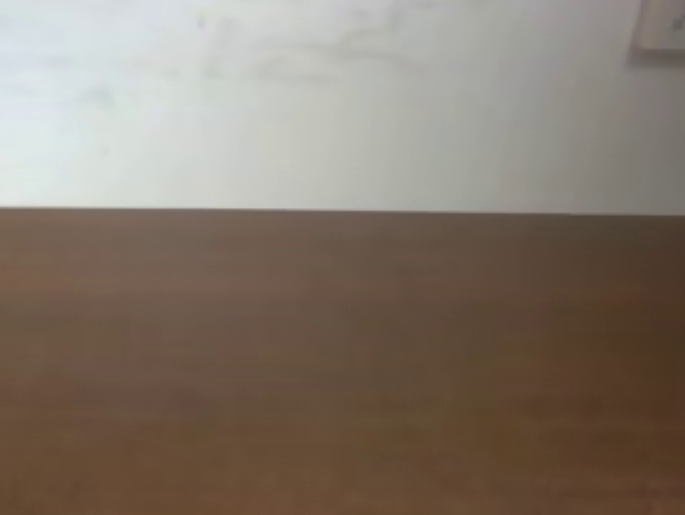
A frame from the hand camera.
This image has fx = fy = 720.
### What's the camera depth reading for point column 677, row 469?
385 millimetres

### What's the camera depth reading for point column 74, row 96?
560 millimetres

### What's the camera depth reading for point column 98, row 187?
597 millimetres

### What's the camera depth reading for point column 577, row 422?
410 millimetres

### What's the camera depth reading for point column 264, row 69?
577 millimetres

